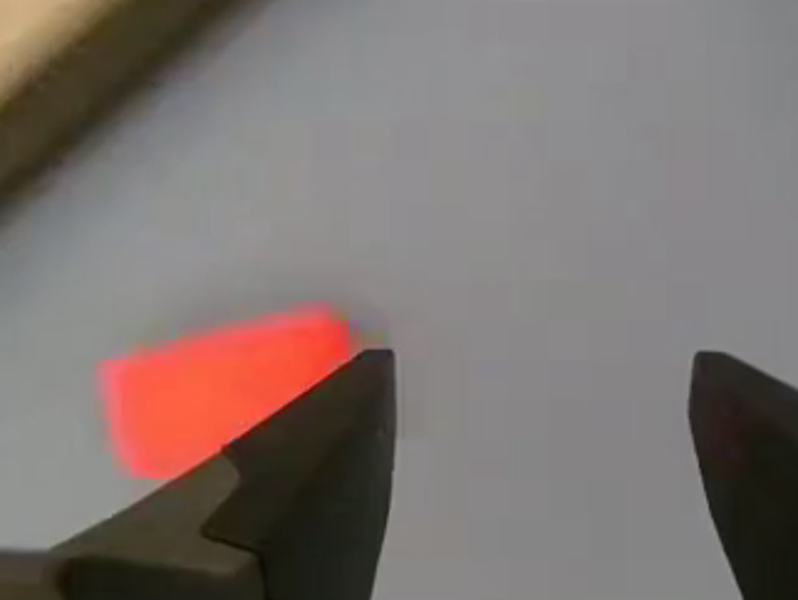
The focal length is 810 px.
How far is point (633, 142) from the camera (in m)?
0.216
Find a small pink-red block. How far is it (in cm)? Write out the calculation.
Position in the image: (226, 388)
Edge pixels: (108, 429), (360, 345)
Apparent size = √((360 − 108)² + (429 − 345)²) = 266 px
True size ≈ 6.8 cm
Depth = focal length × true size / apparent size = 810 × 6.8 / 266 = 20.7 cm
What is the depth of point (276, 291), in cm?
21.4
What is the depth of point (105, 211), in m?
0.217
